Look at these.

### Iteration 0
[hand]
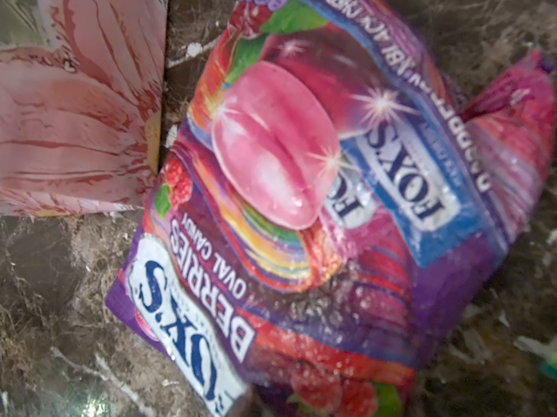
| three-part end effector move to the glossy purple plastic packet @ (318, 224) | Left: 0.2 cm, up: 4.8 cm, forward: 0.9 cm. |

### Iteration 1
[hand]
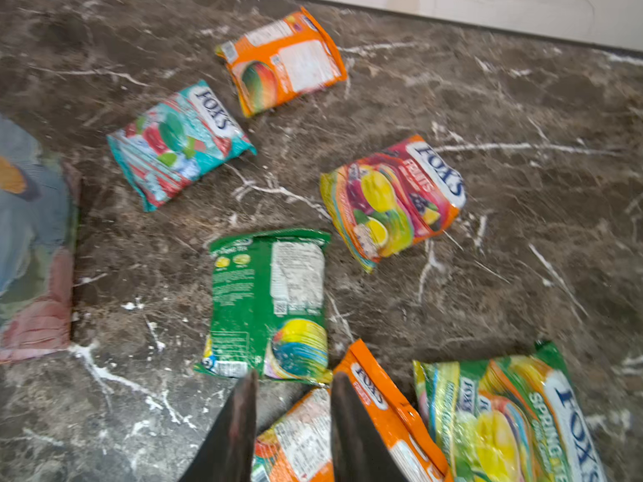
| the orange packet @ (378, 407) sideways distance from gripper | Right: 8.1 cm. |
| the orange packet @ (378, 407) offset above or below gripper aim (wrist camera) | Down: 16.3 cm. |
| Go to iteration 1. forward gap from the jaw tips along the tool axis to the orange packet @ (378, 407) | 9.8 cm. |
